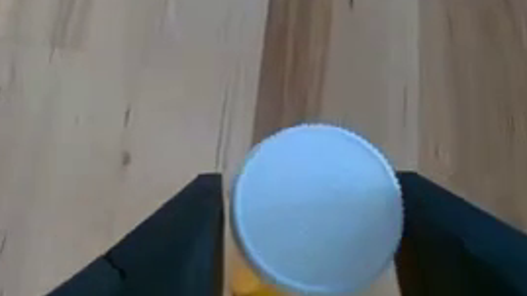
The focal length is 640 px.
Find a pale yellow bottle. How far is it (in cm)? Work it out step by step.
Position in the image: (316, 193)
Edge pixels: (230, 220), (402, 220)
Size in the image = 402 - 230 = 172 px
Physical size ≈ 2.6 cm
Distance from the camera = focal length · physical size / size in the image = 640 · 2.6 / 172 = 9.7 cm
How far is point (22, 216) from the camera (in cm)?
15.0
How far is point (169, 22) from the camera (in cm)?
17.6
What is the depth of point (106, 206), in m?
0.15
